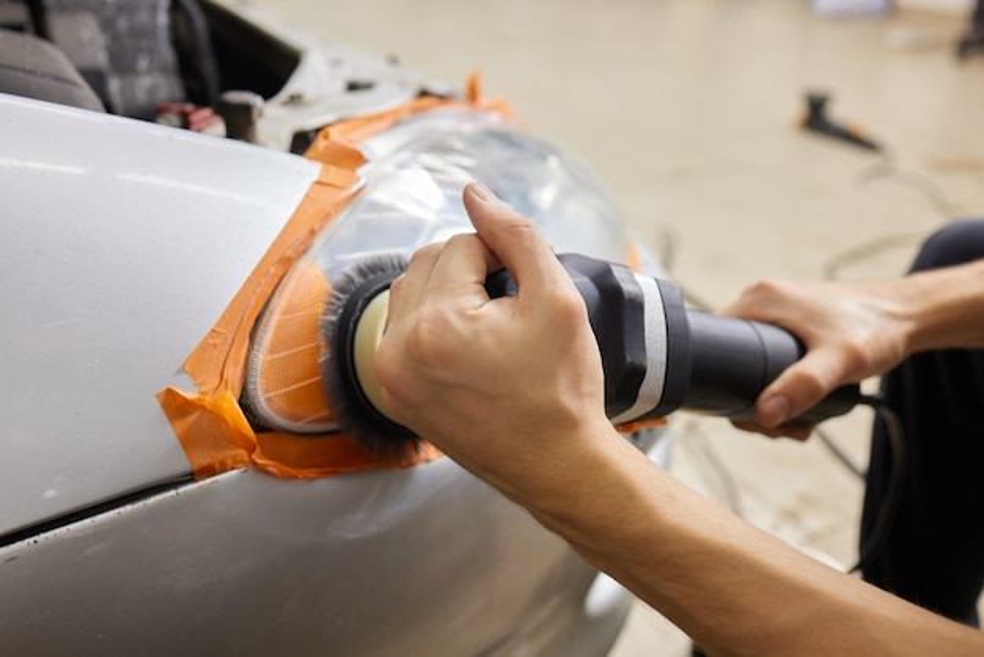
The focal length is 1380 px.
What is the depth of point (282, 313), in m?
0.955
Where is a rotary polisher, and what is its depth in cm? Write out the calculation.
Position in the image: (623, 330)
Opposite edges: (326, 345), (859, 392)
Apparent size = sqrt((859 - 326)^2 + (392 - 345)^2) = 535 px
Real size ≈ 37.0 cm
Distance = focal length * real size / apparent size = 1380 * 37.0 / 535 = 95.4 cm
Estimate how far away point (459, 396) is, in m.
0.838
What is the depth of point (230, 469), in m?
0.908
